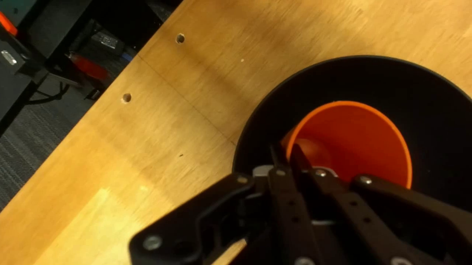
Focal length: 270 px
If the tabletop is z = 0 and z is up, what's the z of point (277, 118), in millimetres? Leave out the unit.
47
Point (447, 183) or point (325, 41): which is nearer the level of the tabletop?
point (325, 41)
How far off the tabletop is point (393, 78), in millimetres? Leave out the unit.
56
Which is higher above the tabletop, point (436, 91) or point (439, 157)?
point (436, 91)
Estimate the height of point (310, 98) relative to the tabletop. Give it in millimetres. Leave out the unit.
41
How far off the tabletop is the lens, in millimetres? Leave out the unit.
257
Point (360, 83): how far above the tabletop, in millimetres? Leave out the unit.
47
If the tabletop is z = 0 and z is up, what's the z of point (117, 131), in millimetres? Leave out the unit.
0
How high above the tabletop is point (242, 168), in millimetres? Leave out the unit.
62
